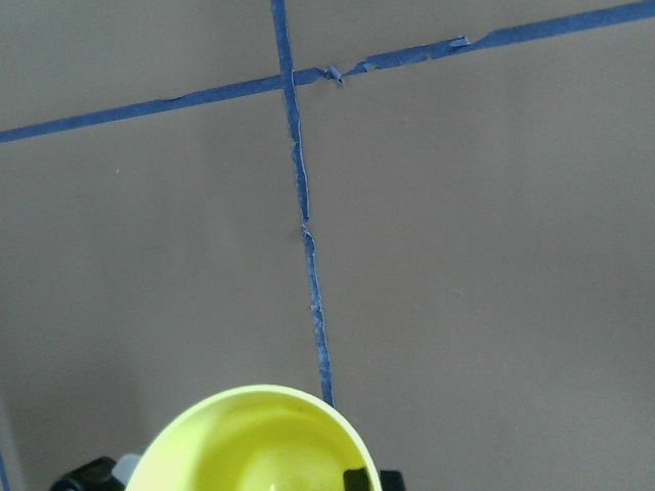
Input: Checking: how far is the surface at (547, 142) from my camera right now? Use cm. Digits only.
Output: 30.1
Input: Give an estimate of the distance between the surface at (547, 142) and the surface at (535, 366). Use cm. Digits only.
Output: 15.3
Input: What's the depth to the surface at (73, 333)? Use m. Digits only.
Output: 0.453
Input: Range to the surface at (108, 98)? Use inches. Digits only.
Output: 15.5
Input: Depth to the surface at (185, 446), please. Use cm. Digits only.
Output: 18.9
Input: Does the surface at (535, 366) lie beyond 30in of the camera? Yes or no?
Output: No
